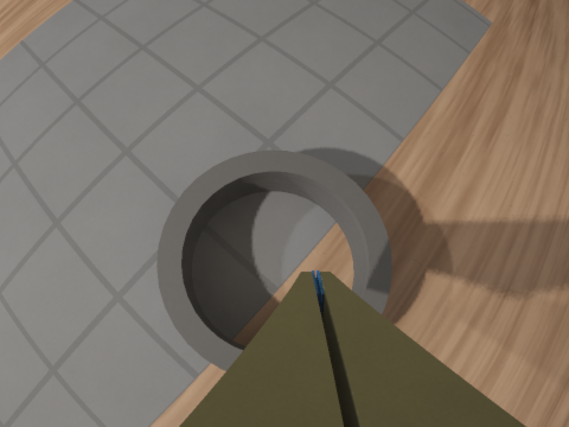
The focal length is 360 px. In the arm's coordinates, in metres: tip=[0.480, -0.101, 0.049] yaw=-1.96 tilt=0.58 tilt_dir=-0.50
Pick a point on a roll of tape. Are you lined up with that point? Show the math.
Roll of tape: at (255, 180)
Going straight down, the gripper lands at: (295, 303)
Offset right in the picture ≈ -0.020 m
Offset up in the picture ≈ 0.053 m
Picture right, in the arm's axes = (cos(yaw), sin(yaw)) = (cos(-1.96), sin(-1.96)) = (-0.379, -0.925)
Picture up, in the arm's axes = (-sin(yaw), cos(yaw)) = (0.925, -0.379)
Move = offset right × picture right + offset up × picture up = -0.020 × (-0.379, -0.925) + 0.053 × (0.925, -0.379) = (0.057, -0.002) m
Goal = tip + move = (0.480, -0.101) + (0.057, -0.002) = (0.537, -0.103) m
Length of the move = √(0.057² + (-0.002)²) = 0.057 m
Lined up (within 0.02 m)? 0.057 ≥ 0.02, so no
